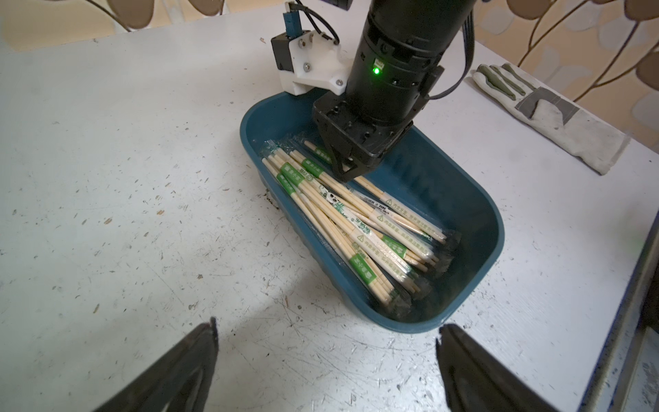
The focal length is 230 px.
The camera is 22.4 cm above the tabletop.
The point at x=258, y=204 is 0.0 cm above the tabletop.
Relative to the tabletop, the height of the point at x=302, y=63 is 10.3 cm.
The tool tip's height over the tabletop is 11.8 cm.
